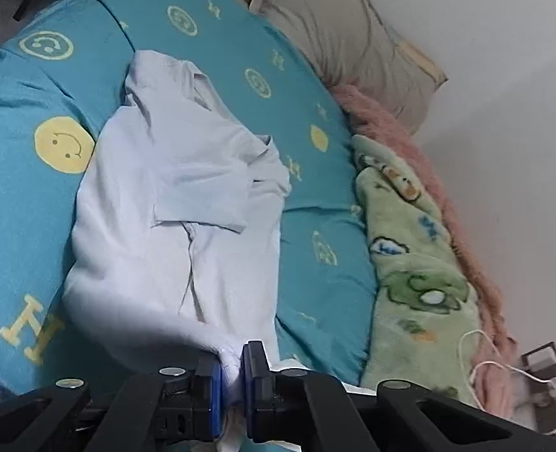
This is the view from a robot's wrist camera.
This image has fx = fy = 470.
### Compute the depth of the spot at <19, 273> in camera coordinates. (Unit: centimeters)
About 34.3 cm from the camera.

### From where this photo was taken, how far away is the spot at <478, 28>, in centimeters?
The depth is 138.7 cm.

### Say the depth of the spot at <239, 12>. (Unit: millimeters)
Roughly 1069 mm from the viewpoint.

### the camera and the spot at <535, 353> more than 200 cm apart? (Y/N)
N.

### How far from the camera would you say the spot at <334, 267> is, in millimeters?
About 836 mm from the camera.

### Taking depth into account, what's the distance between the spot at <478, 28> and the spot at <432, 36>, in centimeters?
Around 17.1 cm.

